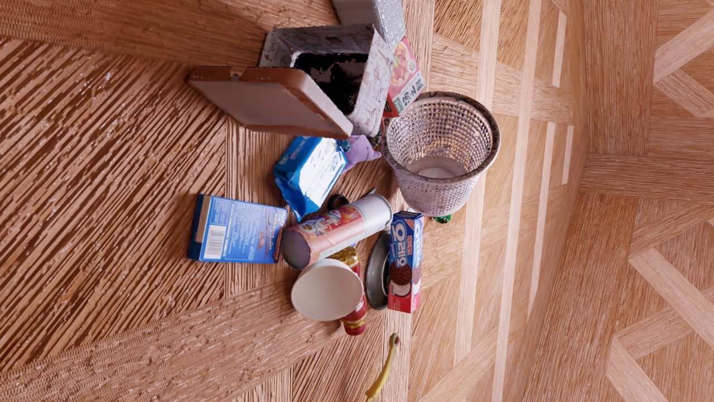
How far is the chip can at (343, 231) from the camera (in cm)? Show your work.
Edge pixels: (282, 254), (389, 203)
Real span parallel to the image plane ≈ 19.9 cm
Span in pixels = √((389 - 282)² + (254 - 203)²) = 119 px
Focal length ≈ 510 px
Depth = focal length · real span / span in pixels = 510 · 19.9 / 119 = 85.3 cm
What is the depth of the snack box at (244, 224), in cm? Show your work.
Edge pixels: (192, 225), (280, 241)
Real span parallel to the image plane ≈ 12.4 cm
Span in pixels = √((280 - 192)² + (241 - 225)²) = 89 px
Depth = focal length · real span / span in pixels = 510 · 12.4 / 89 = 71.1 cm
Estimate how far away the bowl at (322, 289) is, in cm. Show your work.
Edge pixels: (290, 291), (363, 291)
Real span parallel to the image plane ≈ 12.2 cm
Span in pixels = 363 - 290 = 73 px
Depth = focal length · real span / span in pixels = 510 · 12.2 / 73 = 85.2 cm
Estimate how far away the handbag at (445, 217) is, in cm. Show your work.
Edge pixels: (450, 170), (438, 222)
Real span parallel to the image plane ≈ 13.3 cm
Span in pixels = √((450 - 438)² + (222 - 170)²) = 53 px
Depth = focal length · real span / span in pixels = 510 · 13.3 / 53 = 128.0 cm
